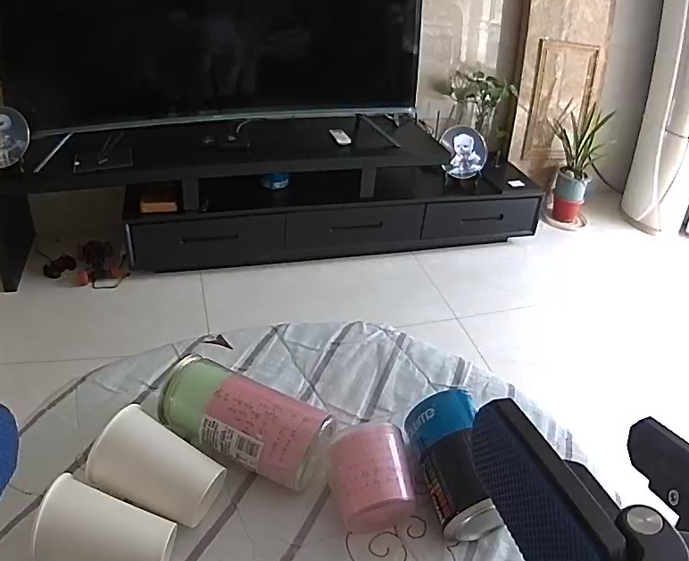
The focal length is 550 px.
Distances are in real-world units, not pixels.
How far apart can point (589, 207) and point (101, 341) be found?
7.493ft

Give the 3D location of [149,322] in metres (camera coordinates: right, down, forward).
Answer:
(-0.592, 0.132, 1.607)

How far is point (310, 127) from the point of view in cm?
192.8

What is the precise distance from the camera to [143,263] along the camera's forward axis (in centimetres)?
174.4

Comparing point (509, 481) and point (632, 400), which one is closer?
point (509, 481)

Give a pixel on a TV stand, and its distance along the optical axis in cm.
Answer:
(253, 203), 178.1 cm

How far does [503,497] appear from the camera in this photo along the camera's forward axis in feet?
0.340

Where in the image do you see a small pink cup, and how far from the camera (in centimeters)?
[369, 475], 37.8 centimeters

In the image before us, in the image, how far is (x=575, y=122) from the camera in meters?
2.304

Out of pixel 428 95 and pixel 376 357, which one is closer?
pixel 376 357

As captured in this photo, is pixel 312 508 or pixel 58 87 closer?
pixel 312 508

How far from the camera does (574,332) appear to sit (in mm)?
1760

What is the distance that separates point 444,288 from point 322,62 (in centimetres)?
87.5

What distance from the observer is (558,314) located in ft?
5.998

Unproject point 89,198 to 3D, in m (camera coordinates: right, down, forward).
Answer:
(-0.976, -0.312, 1.943)

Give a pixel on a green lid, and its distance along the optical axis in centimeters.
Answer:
(189, 391), 41.4 centimeters

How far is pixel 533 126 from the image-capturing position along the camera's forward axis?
2.244m

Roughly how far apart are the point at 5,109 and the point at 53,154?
0.226m

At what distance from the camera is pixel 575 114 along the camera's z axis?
2.279m

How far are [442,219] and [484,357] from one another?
0.589m
